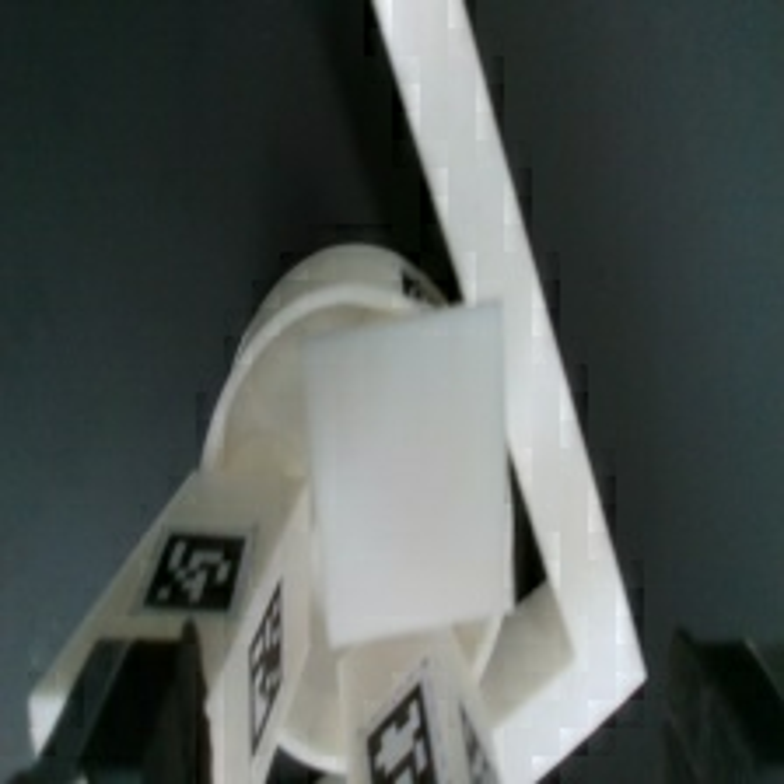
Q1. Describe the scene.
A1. Several white, blocky pieces rest in and around a round white part on a dark surface. Some have black-and-white square markers, and a long white bar runs along the right side. Dark gripper fingers show at the bottom corners.

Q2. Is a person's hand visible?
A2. No, none is visible.

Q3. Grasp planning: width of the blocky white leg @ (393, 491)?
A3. 33 mm.

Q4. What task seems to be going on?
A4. A gripper seems to be approaching white parts, perhaps to pick up or assemble them.

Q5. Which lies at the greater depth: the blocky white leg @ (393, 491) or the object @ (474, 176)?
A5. The object @ (474, 176).

